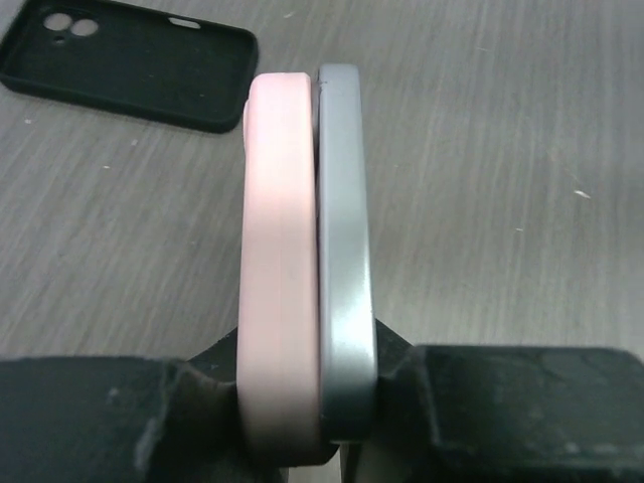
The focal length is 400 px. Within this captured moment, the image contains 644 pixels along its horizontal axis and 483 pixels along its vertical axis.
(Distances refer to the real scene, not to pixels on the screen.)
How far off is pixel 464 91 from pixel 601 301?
0.159m

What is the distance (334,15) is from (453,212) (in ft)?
0.557

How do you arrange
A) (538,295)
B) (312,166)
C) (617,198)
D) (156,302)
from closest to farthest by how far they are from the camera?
1. (312,166)
2. (156,302)
3. (538,295)
4. (617,198)

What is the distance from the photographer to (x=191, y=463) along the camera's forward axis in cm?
2.9

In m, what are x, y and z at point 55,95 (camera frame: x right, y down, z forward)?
(-0.161, -0.090, 0.236)

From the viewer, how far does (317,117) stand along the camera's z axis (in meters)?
0.076

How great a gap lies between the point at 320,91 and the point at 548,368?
6.4 centimetres

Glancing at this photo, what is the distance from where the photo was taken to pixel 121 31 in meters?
0.256

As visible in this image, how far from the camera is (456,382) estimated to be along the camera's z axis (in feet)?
0.108

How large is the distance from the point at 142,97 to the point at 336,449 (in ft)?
0.794

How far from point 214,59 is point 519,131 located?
207 mm

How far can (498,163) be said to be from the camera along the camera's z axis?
253mm

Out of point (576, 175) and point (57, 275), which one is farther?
point (576, 175)

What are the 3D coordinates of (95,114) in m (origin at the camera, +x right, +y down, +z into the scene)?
(-0.139, -0.079, 0.239)

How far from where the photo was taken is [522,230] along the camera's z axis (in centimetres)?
23.7

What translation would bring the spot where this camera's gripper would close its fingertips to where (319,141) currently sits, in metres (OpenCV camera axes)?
(0.003, -0.037, -0.075)

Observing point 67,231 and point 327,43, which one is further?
point 327,43

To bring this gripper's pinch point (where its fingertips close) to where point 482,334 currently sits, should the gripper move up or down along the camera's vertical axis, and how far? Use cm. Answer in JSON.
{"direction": "down", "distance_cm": 3.1}

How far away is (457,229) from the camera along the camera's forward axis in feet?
0.766

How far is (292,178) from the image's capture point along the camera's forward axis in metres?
0.068

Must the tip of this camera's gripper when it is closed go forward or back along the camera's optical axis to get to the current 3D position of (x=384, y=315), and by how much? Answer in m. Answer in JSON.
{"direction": "forward", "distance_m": 0.063}

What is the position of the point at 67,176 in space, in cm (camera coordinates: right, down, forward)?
(-14.5, -3.8, 22.3)

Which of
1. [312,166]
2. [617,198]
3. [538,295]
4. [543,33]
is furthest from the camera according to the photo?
[543,33]

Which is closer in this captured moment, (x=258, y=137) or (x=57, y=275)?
(x=258, y=137)

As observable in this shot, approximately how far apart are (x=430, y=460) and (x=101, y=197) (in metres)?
0.236

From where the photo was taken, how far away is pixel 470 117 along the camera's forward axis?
26.4 centimetres

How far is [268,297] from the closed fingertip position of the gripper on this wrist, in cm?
9.1
